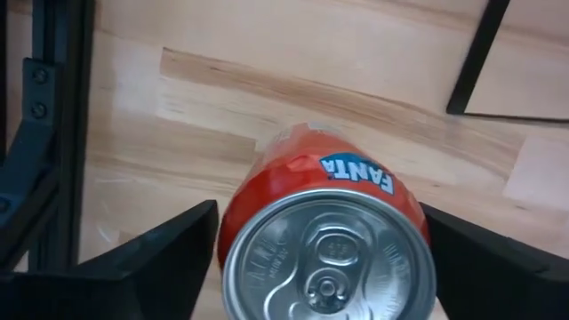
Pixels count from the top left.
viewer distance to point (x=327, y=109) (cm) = 18
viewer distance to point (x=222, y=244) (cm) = 8
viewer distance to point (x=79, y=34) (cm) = 17
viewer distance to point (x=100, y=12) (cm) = 18
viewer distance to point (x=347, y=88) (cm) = 18
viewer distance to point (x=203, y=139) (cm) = 19
